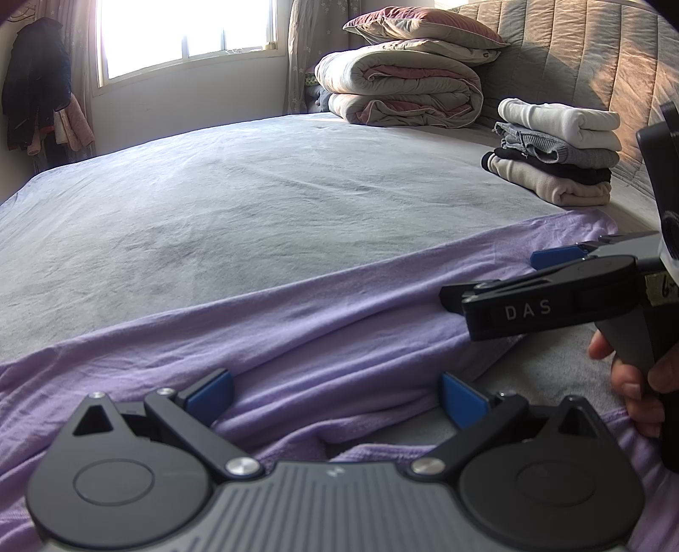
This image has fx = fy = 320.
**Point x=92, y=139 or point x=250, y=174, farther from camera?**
point x=92, y=139

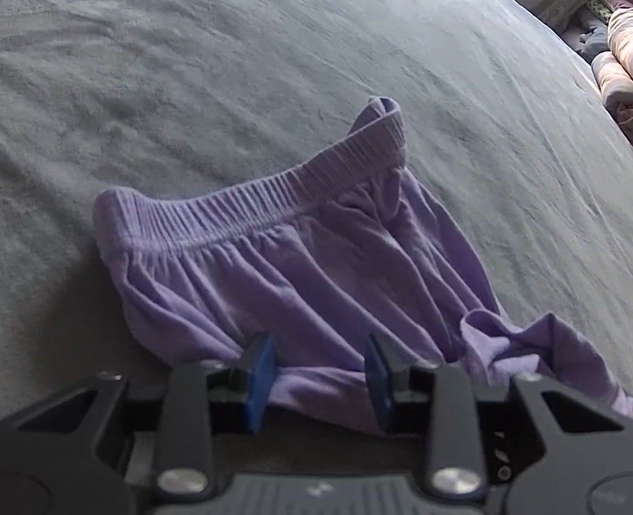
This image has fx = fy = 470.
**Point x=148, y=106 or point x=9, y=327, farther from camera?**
point x=148, y=106

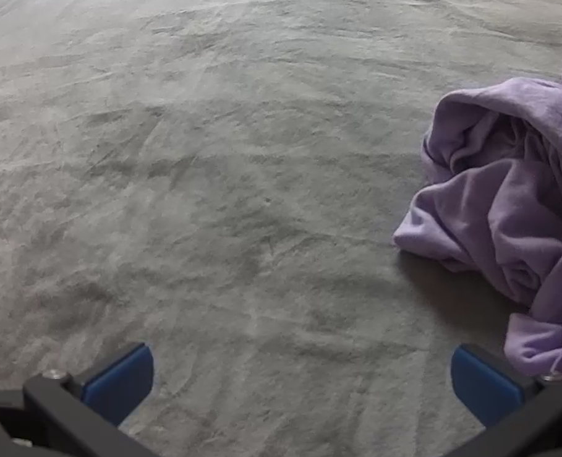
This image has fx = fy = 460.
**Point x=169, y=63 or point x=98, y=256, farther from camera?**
point x=169, y=63

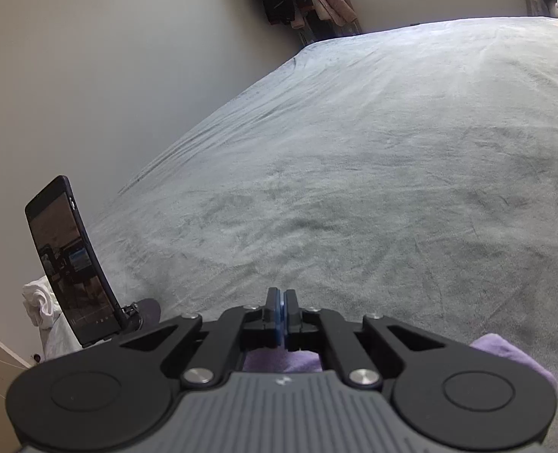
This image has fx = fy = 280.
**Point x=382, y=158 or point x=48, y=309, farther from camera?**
point x=48, y=309

